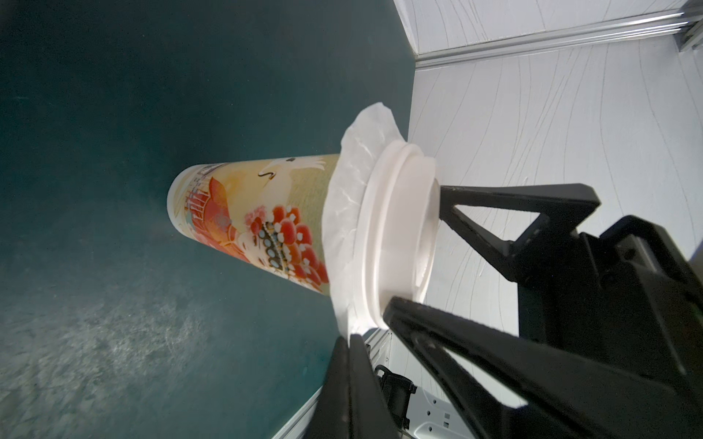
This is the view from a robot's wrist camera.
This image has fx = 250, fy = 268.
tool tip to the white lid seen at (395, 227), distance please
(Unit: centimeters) It measures 4.9 cm.
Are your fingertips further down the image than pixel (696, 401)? No.
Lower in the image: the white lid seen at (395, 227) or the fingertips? The fingertips are lower in the image.
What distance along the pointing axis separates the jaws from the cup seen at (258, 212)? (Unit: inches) I'd say 1.8 in.
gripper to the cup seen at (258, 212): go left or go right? Left for the cup seen at (258, 212).
